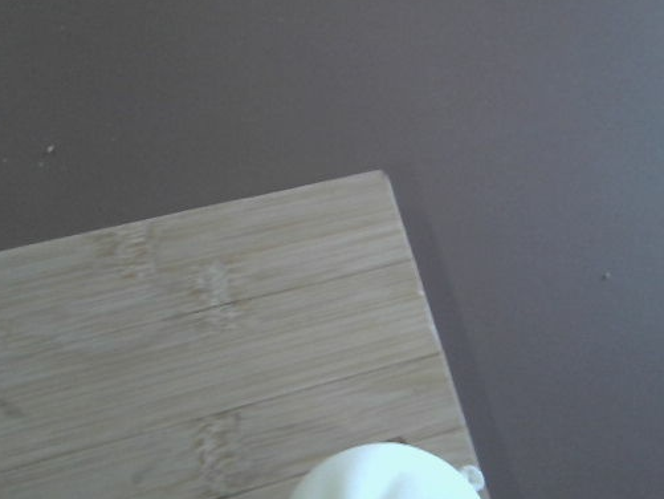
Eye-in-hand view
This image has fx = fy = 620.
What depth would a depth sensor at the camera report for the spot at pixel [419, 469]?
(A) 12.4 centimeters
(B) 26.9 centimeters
A
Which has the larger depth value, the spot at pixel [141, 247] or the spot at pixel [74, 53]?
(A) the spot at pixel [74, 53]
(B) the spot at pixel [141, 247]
A
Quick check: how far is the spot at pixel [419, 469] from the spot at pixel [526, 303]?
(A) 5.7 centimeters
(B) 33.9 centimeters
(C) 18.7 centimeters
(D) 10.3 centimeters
D
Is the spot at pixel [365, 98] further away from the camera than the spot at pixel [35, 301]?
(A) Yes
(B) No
A
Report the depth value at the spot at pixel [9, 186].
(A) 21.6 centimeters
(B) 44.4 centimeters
A
